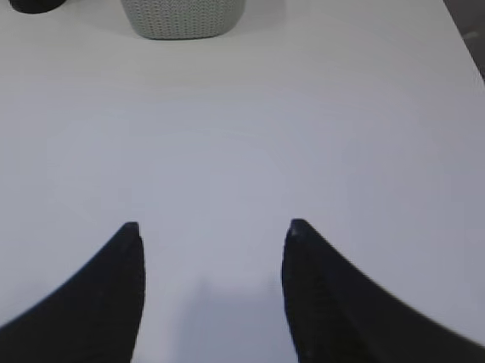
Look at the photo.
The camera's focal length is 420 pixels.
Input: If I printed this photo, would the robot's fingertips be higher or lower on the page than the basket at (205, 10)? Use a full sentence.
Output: In the photo, the robot's fingertips appear lower than the basket at (205, 10).
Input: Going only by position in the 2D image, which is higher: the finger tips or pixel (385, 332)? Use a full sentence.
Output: The finger tips are higher in the 2D image.
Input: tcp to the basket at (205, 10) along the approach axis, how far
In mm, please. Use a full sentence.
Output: Ignoring sideways offset, the basket at (205, 10) is ahead of the fingertips along the gripper's pointing direction by 395 mm.
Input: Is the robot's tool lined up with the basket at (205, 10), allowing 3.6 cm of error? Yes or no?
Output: yes
